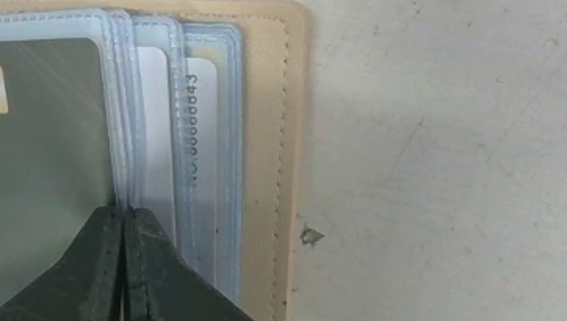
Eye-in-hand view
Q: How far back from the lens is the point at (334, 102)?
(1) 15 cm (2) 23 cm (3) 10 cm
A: (1) 15 cm
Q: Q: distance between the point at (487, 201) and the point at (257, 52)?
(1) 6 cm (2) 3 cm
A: (1) 6 cm
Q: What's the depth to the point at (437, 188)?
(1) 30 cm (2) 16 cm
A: (2) 16 cm
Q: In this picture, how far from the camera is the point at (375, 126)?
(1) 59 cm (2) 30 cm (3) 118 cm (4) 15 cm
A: (4) 15 cm
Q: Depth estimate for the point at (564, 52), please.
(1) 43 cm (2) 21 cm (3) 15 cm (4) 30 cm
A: (3) 15 cm
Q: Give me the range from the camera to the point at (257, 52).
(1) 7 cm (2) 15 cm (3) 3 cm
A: (2) 15 cm
